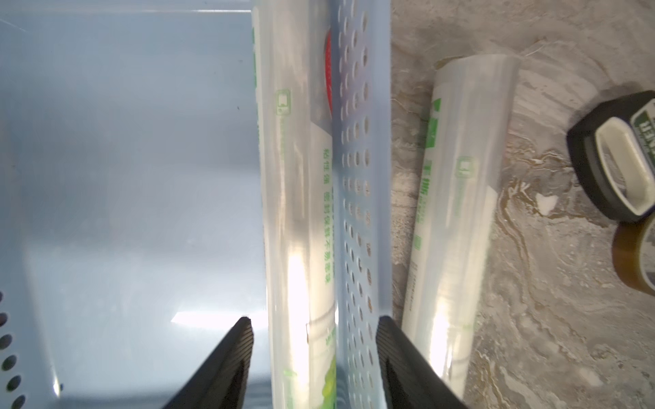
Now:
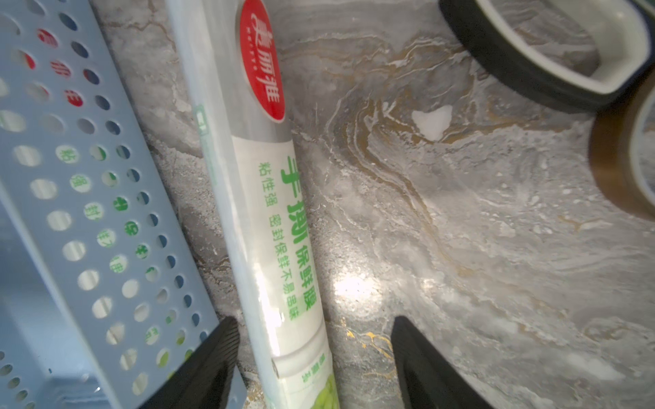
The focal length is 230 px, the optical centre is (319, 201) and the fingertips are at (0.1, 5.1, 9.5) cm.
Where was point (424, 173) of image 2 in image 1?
[533, 234]
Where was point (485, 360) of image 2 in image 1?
[535, 372]
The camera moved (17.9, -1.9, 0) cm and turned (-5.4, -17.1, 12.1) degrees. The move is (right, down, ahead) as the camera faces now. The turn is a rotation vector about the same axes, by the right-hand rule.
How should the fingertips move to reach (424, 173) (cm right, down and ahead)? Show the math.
Same point in image 1: (533, 234)
Lens distortion: small
Corrected for the turn = (533, 234) rotated by (5.4, 17.1, -12.1) degrees = (719, 146)
Disparity in x = 719 - 424 = 295 px
Pixels from centre = 719 - 319 = 400 px
Depth = (focal length × move right - pixels from centre × move ahead) / disparity = (230 × 17.9 - 400 × 0) / 295 = (4117 - 0) / 295 = 4117 / 295 = 14.0 cm
Right of the camera ≈ 6.5 cm
Down from the camera ≈ -1.6 cm
From the fingertips = (right, down, depth) - fingertips = (6.5, -1.6, 14.0) - (0.1, 5.1, 9.5) = (6.4, -6.7, 4.5) cm
If I closed now, would that point be between the fingertips? no
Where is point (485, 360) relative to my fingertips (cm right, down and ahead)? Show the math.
Same point in image 1: (535, 372)
Lens distortion: small
Corrected for the turn = (535, 372) rotated by (5.4, 17.1, -12.1) degrees = (745, 336)
Disparity in x = 745 - 485 = 260 px
Pixels from centre = 745 - 319 = 426 px
Depth = (focal length × move right - pixels from centre × move ahead) / disparity = (230 × 17.9 - 426 × 0) / 260 = (4117 - 0) / 260 = 4117 / 260 = 15.8 cm
Right of the camera ≈ 11.5 cm
Down from the camera ≈ 10.3 cm
From the fingertips = (right, down, depth) - fingertips = (11.5, 10.3, 15.8) - (0.1, 5.1, 9.5) = (11.4, 5.2, 6.3) cm
If I closed now, would that point be between the fingertips? no
